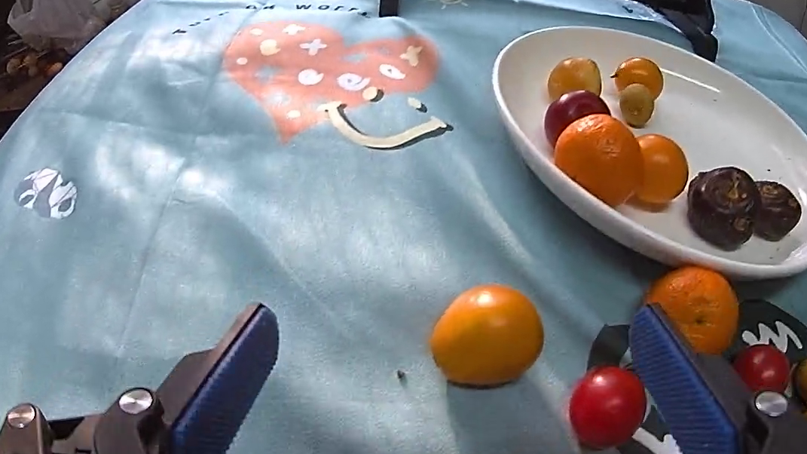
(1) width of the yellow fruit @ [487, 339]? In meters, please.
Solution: Somewhere near 0.04 m.
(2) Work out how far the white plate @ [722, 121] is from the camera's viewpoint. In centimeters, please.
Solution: I'd say 34 cm.
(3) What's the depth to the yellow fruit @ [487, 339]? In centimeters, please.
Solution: Roughly 16 cm from the viewpoint.
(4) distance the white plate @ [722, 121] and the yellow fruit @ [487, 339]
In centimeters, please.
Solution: 30 cm
